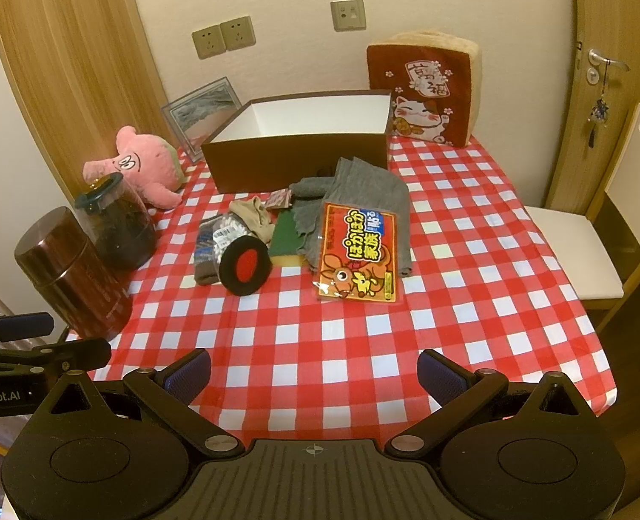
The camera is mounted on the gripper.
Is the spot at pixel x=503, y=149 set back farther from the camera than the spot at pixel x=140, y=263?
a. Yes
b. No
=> a
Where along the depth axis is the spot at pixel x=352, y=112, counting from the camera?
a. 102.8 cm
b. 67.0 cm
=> b
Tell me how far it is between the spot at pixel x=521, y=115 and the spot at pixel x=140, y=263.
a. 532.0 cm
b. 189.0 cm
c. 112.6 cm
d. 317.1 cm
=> c
